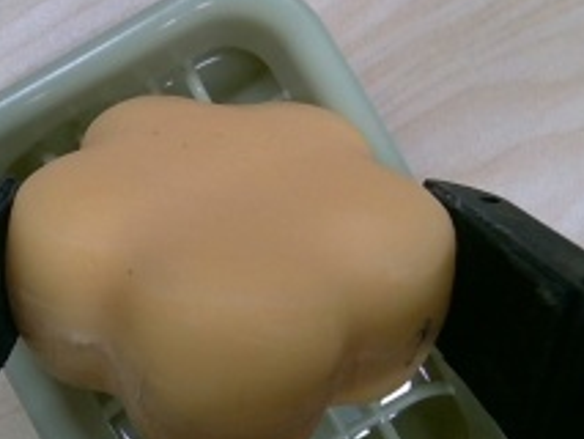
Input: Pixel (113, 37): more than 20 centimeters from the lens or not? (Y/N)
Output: N
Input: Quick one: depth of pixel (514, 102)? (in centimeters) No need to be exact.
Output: 15 centimeters
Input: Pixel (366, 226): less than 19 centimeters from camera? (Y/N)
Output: Y
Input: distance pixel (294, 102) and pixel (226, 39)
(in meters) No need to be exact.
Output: 0.02 meters
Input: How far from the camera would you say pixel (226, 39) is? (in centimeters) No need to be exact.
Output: 11 centimeters
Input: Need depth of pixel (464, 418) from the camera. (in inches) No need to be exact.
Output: 5 inches
